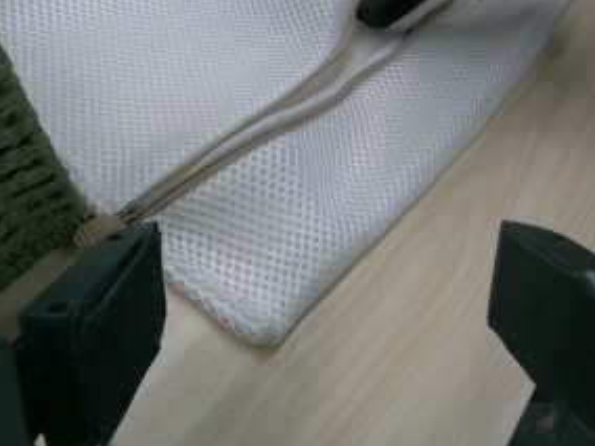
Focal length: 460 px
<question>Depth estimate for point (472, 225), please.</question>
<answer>About 21.2cm from the camera.</answer>
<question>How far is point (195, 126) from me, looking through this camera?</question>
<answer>Depth: 20.6cm.</answer>
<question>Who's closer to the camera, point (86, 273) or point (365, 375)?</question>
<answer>That's point (86, 273).</answer>
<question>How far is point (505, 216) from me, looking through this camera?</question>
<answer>Depth: 21.7cm.</answer>
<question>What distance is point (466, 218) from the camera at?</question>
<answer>Depth: 21.3cm.</answer>
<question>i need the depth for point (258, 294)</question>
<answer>I'd estimate 17.6cm.</answer>
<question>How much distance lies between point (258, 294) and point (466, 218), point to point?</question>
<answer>Around 10.5cm, point to point.</answer>
